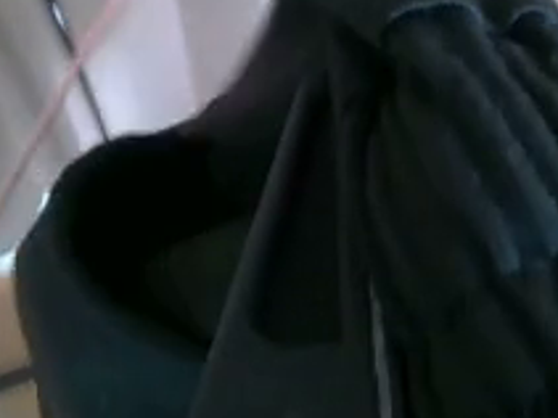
measured depth of the point at [1, 300]	135.2 centimetres
Distance (the point at [11, 14], the point at [1, 300])	62.7 centimetres
d(the point at [247, 14], the point at [115, 72])	16.3 centimetres
closest to lens, the point at [11, 14] or the point at [115, 72]	the point at [11, 14]
the point at [247, 14] depth estimate	98.9 centimetres
